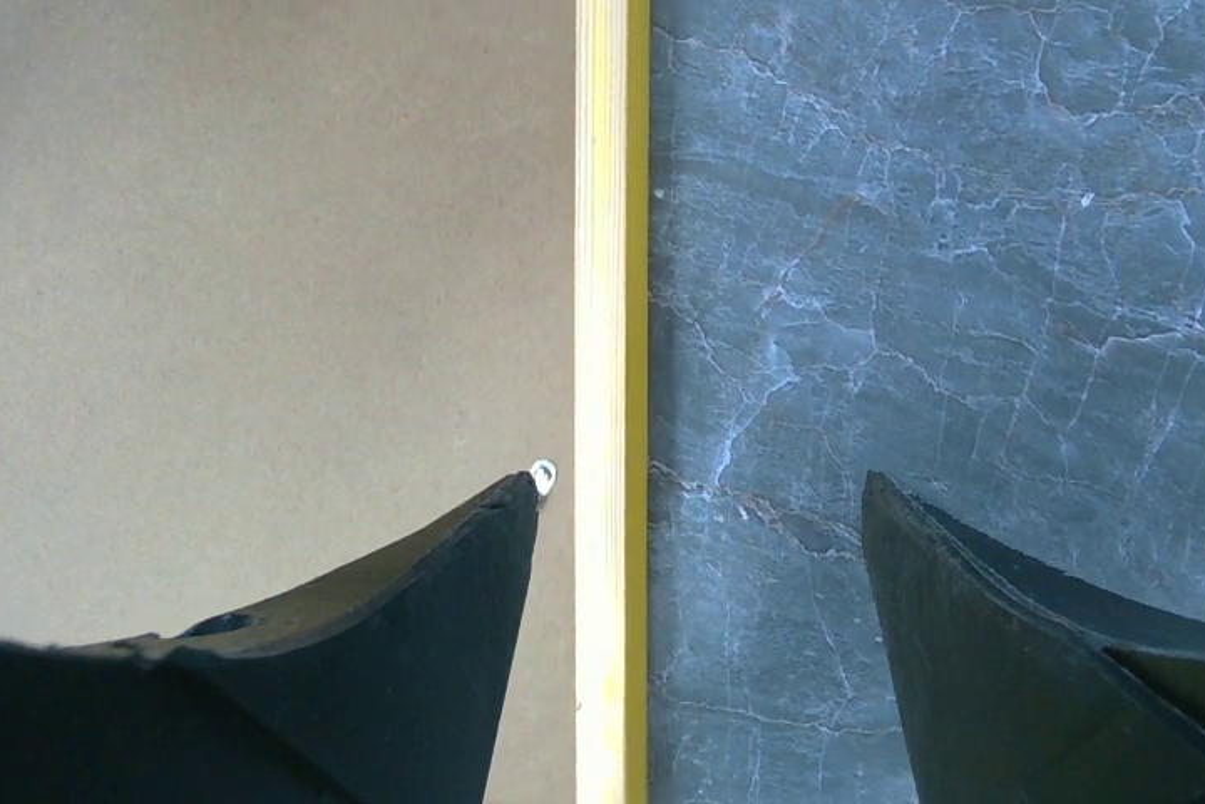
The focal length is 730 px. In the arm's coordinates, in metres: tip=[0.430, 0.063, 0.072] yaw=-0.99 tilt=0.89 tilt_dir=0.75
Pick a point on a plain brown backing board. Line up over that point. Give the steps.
Plain brown backing board: pixel (285, 191)
Where the gripper would land: (742, 460)
Gap right in the image ≈ -0.146 m
Gap up in the image ≈ 0.084 m
Image right, in the arm's axes = (cos(yaw), sin(yaw)) = (cos(-0.99), sin(-0.99)) = (0.549, -0.836)
Image up, in the arm's axes = (-sin(yaw), cos(yaw)) = (0.836, 0.549)
Move = gap right × image right + gap up × image up = -0.146 × (0.549, -0.836) + 0.084 × (0.836, 0.549) = (-0.010, 0.168) m
Target = tip + move = (0.430, 0.063) + (-0.010, 0.168) = (0.420, 0.231) m
Length of the move = √((-0.010)² + 0.168²) = 0.168 m
Already lined up (within 0.02 m)? 0.168 ≥ 0.02, so no
